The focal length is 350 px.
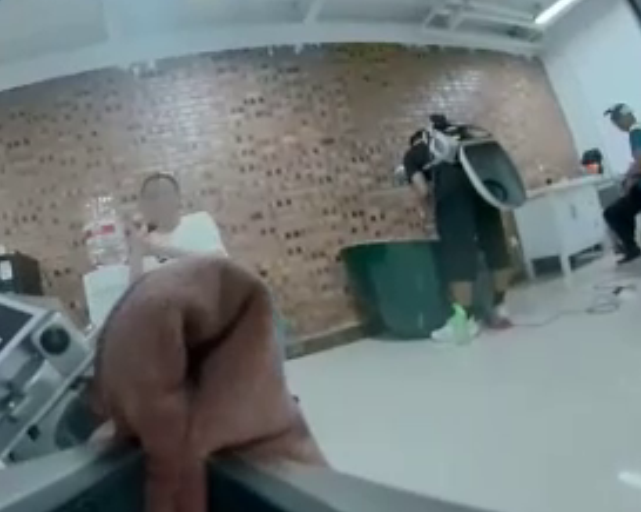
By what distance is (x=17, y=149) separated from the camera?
1.800m

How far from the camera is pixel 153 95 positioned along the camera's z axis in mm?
2270

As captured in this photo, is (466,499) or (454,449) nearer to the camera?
(466,499)

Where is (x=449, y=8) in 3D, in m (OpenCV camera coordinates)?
(1.450, -2.383, 3.296)

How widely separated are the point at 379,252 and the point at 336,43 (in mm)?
2002

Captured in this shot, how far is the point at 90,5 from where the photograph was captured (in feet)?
6.226

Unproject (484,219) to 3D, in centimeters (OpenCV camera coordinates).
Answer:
(99.6, -21.2, 222.7)

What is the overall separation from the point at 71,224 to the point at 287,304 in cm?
162.2

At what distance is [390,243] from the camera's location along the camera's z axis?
2.198 metres

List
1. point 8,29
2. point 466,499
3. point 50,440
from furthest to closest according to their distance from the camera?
point 8,29, point 466,499, point 50,440

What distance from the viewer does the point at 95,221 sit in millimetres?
1752

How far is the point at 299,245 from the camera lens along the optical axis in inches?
103.14

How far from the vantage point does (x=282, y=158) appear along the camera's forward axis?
2.643 m

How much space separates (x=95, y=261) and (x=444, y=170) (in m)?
2.172

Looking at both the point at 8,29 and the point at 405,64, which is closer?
the point at 8,29

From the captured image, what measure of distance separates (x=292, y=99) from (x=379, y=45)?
3.878 ft

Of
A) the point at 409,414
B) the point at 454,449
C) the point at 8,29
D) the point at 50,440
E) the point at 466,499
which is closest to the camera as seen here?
the point at 50,440

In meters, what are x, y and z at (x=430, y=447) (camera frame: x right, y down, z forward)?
(0.375, 0.581, 1.090)

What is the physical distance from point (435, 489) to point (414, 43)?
373.5cm

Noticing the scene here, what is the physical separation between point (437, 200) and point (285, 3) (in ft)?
7.061

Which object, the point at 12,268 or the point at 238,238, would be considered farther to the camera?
the point at 238,238

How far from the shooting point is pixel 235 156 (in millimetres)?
2489

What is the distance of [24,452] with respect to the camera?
0.447ft
